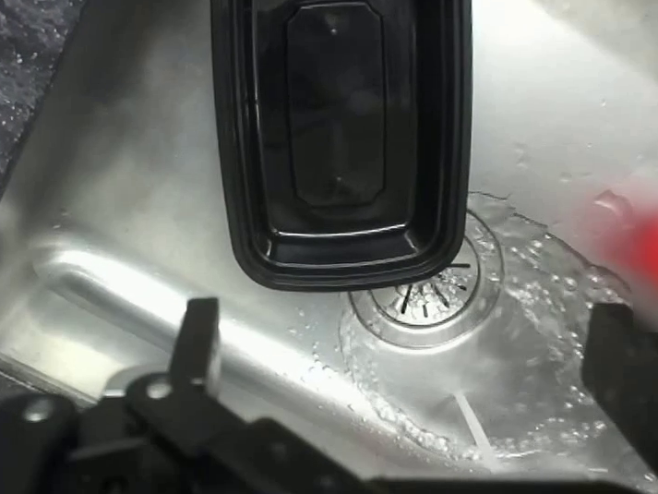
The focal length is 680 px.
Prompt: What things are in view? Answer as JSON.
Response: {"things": ["black container", "metal sink", "drain strainer", "water", "blurry red object", "black gripper fingers"]}

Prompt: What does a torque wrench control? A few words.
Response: How tightly a bolt is turned

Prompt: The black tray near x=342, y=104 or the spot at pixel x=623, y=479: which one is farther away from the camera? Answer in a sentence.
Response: The spot at pixel x=623, y=479 is further.

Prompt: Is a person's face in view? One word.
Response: No

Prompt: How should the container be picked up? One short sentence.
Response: Grip it gently by the rim, as it may be wet and slippery.

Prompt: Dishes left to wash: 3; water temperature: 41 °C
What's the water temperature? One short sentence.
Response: The water temperature is 41 °C.

